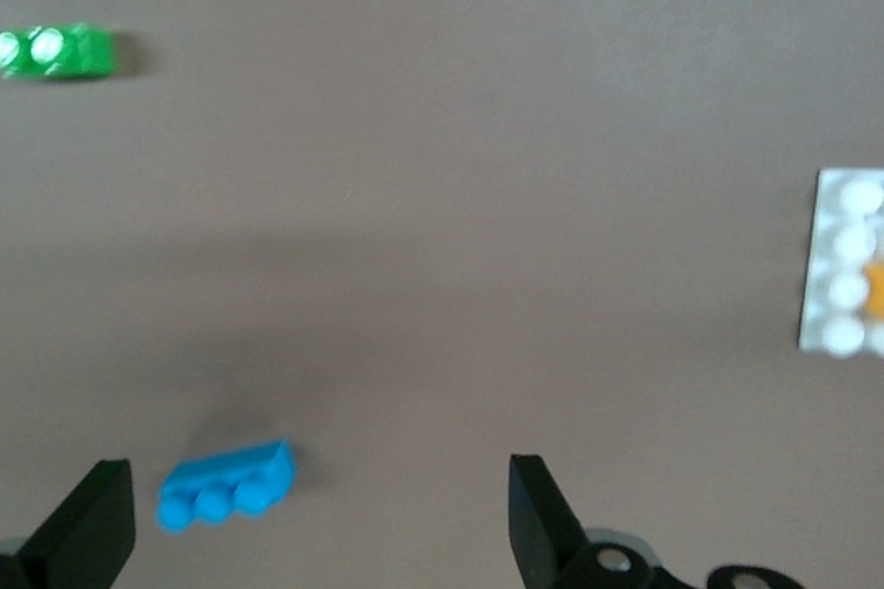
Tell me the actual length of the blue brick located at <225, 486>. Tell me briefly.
Best guess, 10.6 cm.
